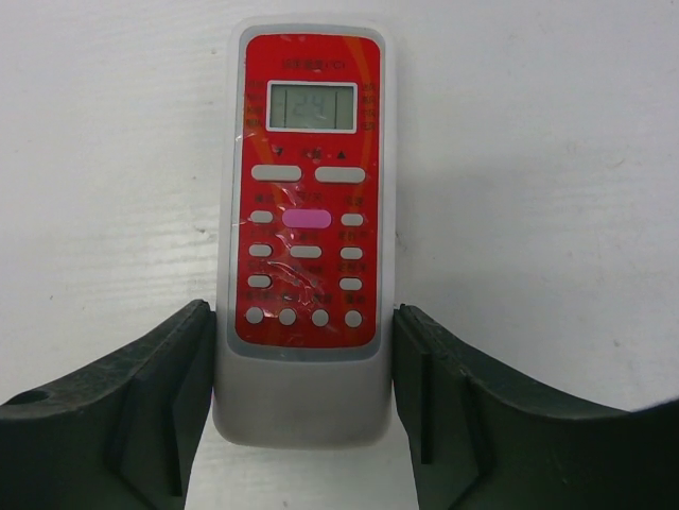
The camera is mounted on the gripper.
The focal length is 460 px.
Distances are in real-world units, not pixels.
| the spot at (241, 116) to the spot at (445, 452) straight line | 11 cm |
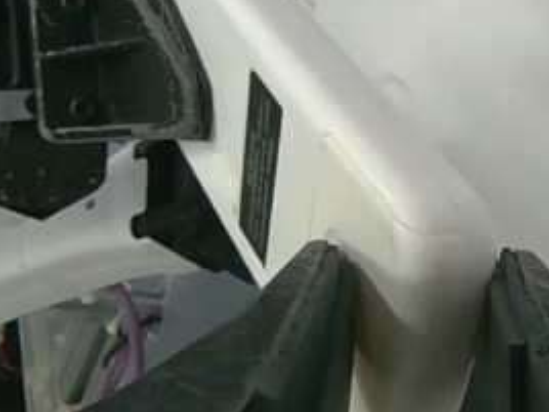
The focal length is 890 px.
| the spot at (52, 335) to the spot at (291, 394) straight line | 109 cm |
